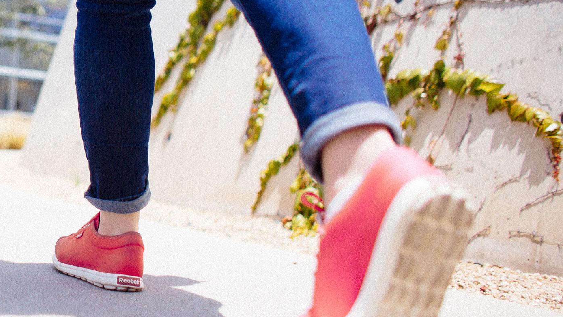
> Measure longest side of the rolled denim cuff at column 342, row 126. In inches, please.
4.1
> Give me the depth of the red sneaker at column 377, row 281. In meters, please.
1.023
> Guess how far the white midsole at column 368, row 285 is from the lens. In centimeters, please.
103.0
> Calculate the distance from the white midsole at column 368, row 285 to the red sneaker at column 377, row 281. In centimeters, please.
1.2
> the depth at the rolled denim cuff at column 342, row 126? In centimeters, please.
108.6
